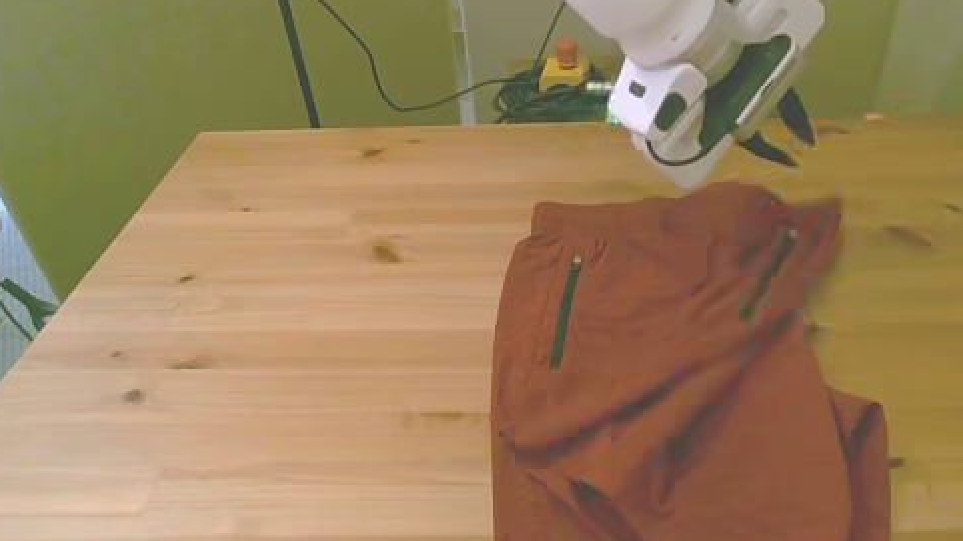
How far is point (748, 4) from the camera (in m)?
0.647
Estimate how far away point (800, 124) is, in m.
0.726
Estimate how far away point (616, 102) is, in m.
0.666
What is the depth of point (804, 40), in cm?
67.8
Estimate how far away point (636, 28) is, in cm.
58.0
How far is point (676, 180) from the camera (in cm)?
67.4
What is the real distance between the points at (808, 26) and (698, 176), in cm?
15.7
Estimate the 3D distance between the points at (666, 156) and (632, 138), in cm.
4.0
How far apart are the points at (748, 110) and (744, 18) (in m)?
0.082
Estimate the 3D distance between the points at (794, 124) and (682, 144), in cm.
12.6
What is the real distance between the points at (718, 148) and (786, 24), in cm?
11.7
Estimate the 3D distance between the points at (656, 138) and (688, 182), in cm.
7.1
